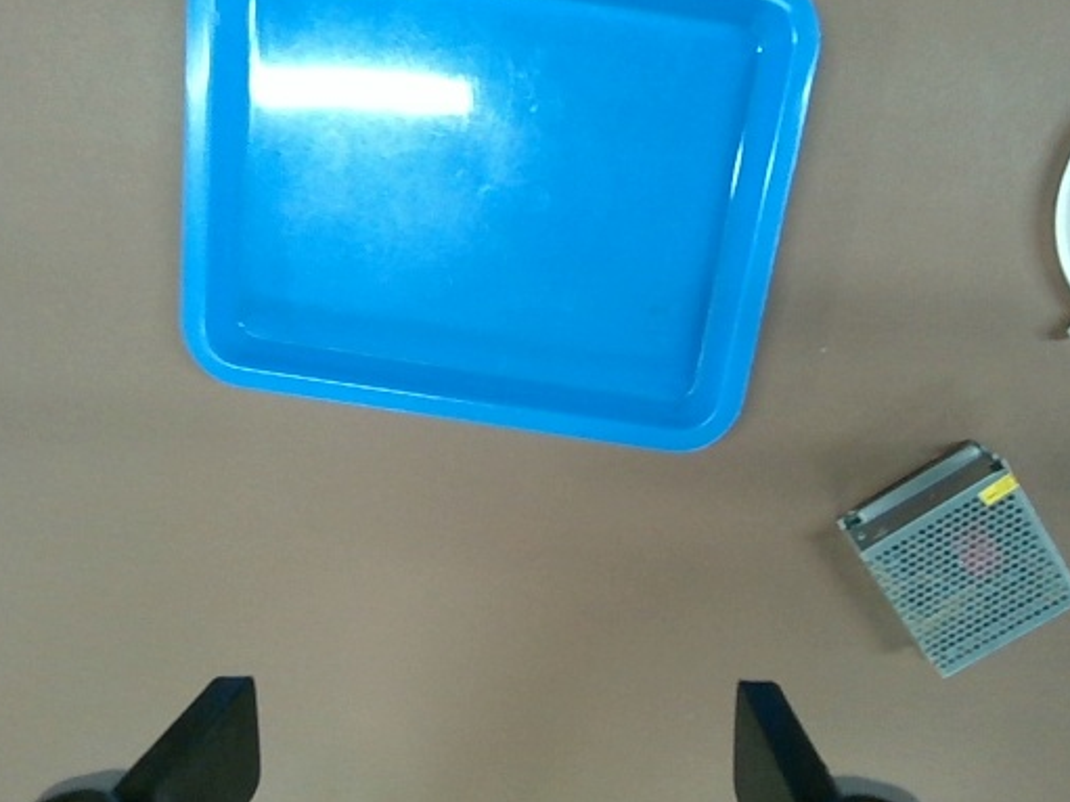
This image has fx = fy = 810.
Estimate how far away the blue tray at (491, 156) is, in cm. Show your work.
Real span ≈ 33.5 cm
Edges: (186, 129), (783, 218)
Span in pixels = √((783 − 186)² + (218 − 129)²) = 604 px
Depth = focal length × real span ÷ span in pixels = 810 × 33.5 ÷ 604 = 44.9 cm
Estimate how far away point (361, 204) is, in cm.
48.2
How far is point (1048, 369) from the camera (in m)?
0.500
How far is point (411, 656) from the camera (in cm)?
56.8
